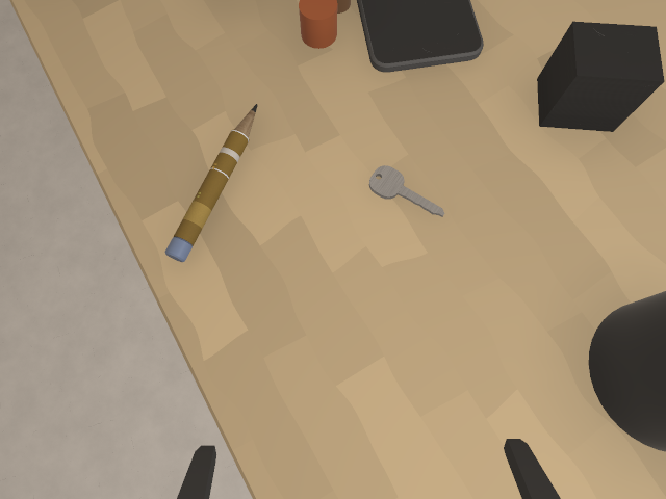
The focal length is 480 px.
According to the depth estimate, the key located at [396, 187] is 29.9 cm from the camera.
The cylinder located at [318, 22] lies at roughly 31.3 cm from the camera.
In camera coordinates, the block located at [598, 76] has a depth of 26.9 cm.
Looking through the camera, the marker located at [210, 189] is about 28.9 cm away.
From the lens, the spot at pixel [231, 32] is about 34.1 cm away.
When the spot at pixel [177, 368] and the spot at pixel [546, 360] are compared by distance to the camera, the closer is the spot at pixel [546, 360].
